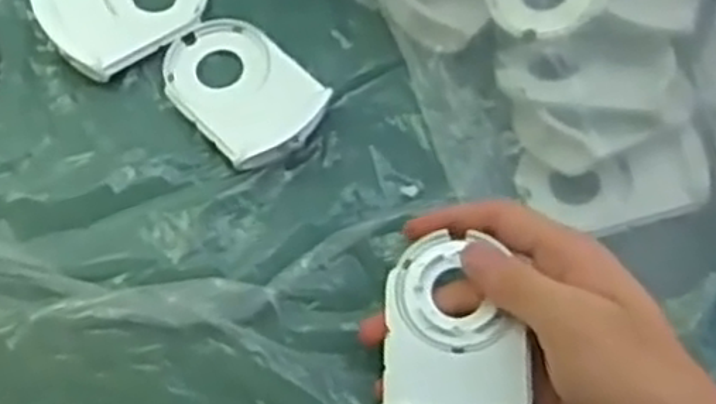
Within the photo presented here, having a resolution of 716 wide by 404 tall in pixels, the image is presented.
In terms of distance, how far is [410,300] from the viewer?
388 millimetres

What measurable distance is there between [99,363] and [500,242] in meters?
0.175

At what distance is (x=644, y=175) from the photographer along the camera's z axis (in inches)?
17.70

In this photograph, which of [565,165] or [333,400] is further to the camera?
[565,165]

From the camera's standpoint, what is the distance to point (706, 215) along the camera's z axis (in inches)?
17.32

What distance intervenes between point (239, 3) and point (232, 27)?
0.019m

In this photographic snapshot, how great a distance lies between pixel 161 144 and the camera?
45.4cm

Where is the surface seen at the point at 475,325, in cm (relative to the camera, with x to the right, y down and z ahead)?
(4.7, 5.0, 38.3)

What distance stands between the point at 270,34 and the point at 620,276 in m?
0.216

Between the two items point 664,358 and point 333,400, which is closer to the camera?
point 664,358

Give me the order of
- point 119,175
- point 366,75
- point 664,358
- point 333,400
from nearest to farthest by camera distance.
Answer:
point 664,358 < point 333,400 < point 119,175 < point 366,75

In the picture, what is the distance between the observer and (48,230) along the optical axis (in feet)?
1.386

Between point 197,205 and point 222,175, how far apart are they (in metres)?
0.023

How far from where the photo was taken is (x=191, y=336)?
395 mm

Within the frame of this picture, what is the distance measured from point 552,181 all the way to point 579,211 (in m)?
0.019

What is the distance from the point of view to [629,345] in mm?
341

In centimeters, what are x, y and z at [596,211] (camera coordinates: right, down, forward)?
(11.2, 0.4, 44.5)

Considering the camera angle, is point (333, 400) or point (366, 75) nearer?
point (333, 400)

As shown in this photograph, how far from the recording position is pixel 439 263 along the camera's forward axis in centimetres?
39.3

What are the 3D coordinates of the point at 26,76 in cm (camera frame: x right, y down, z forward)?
(-16.4, -6.2, 46.2)

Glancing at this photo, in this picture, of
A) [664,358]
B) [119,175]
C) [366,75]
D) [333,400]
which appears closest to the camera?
[664,358]

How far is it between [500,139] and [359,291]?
9.7 centimetres

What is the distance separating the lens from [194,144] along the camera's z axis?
0.455m
